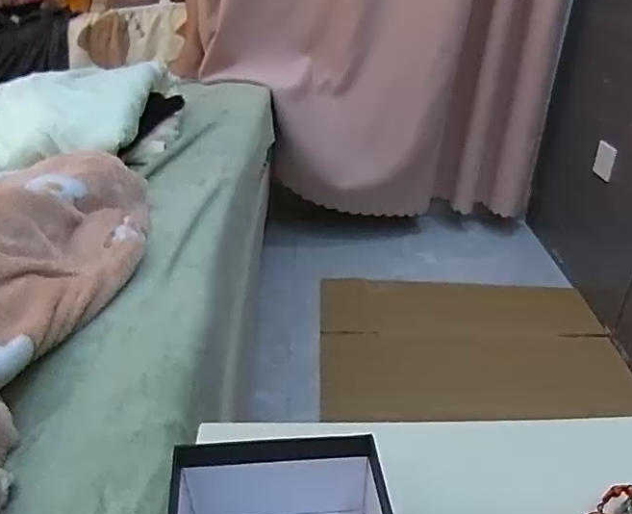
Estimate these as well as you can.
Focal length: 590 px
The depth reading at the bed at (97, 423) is 390 mm.
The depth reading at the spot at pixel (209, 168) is 880 mm.
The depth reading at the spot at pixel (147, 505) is 329 mm.
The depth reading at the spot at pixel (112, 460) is 359 mm.
